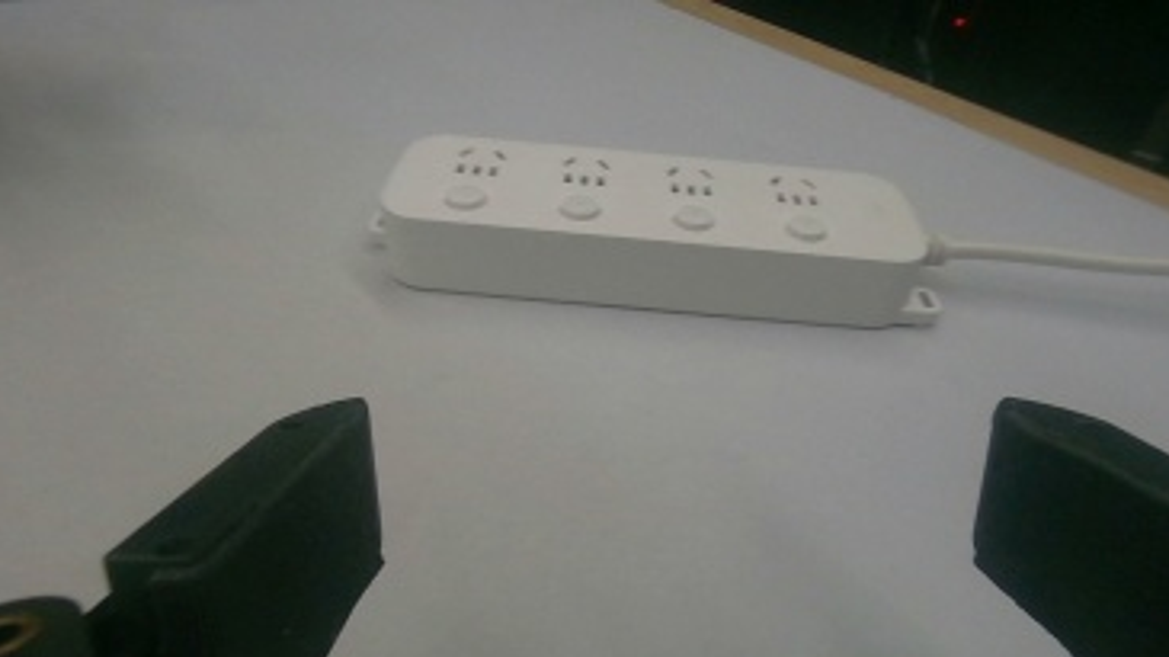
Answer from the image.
- max dimension of the power strip at x=526, y=219 (centimetres): 19.3
